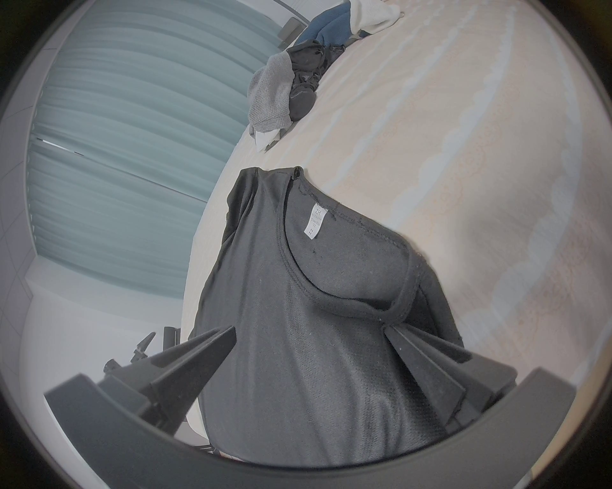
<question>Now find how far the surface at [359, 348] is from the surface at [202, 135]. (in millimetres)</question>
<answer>about 1608 mm</answer>
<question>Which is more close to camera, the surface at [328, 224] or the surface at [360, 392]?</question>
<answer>the surface at [360, 392]</answer>
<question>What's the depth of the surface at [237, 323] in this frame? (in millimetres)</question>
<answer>about 214 mm</answer>
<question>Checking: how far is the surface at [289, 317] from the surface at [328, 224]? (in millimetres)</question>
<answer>about 91 mm</answer>
